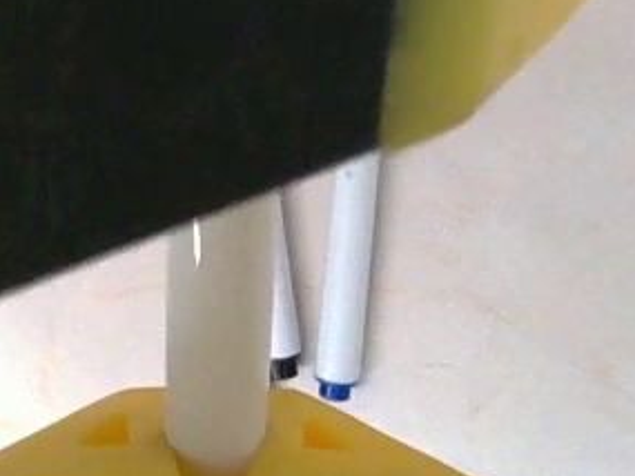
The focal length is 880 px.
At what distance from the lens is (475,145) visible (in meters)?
0.181

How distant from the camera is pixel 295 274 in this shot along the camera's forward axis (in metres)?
0.203

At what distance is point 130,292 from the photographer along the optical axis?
223 millimetres

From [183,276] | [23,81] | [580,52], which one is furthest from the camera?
[580,52]

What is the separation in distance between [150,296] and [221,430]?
144 millimetres

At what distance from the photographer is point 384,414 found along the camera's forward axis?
19.9cm

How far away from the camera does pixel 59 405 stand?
0.785 feet

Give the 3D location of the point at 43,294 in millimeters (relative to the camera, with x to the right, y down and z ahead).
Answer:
(-75, 16, 236)

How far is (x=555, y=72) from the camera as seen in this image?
0.567 feet

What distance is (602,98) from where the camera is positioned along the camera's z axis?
0.170m

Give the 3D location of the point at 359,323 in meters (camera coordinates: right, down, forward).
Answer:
(0.009, 0.018, 0.193)

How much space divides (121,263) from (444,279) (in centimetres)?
8.4

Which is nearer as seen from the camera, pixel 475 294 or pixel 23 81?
pixel 23 81

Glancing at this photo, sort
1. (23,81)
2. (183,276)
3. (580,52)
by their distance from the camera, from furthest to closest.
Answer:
(580,52), (183,276), (23,81)

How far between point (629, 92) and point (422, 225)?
0.048 meters

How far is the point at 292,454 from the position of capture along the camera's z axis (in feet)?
0.263

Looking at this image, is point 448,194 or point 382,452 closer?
point 382,452

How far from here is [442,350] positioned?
19.1 cm

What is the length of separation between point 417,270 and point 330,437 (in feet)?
0.359

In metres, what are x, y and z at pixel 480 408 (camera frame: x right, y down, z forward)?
(0.033, 0.034, 0.190)

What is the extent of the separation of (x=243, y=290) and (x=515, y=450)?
12.7 centimetres

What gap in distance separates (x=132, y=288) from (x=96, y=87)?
19.3cm

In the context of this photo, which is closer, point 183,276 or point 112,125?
point 112,125
